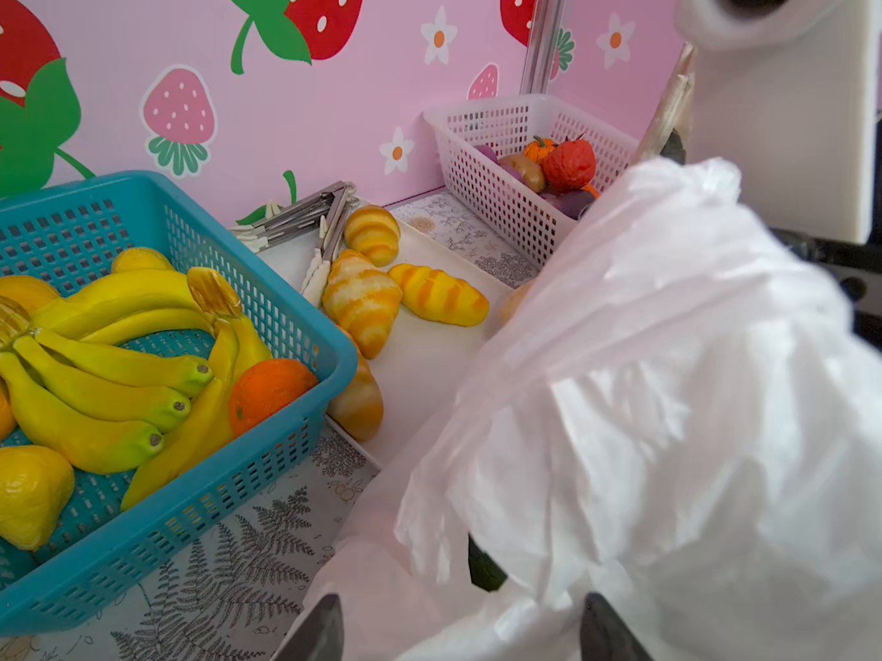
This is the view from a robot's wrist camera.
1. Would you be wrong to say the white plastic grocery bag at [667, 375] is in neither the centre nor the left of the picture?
No.
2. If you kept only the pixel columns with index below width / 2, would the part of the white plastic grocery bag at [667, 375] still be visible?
No.
